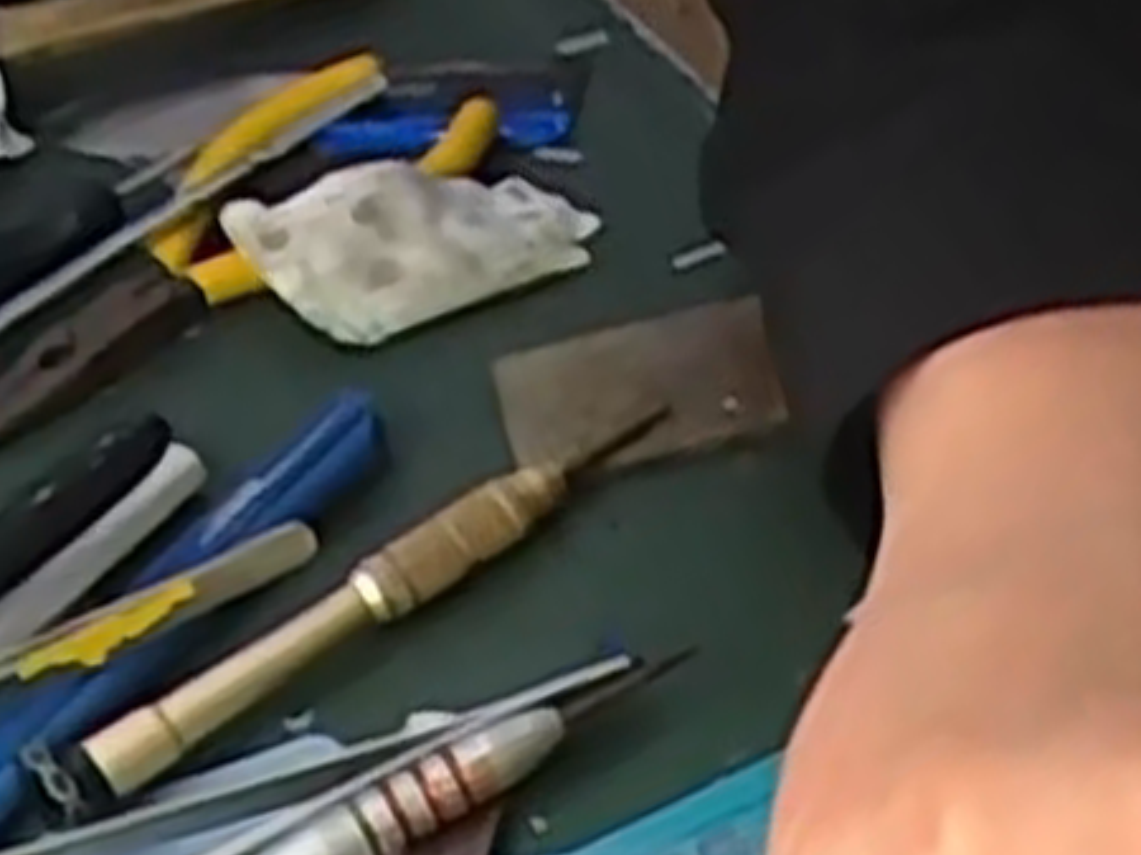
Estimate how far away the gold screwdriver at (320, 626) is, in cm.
30.7
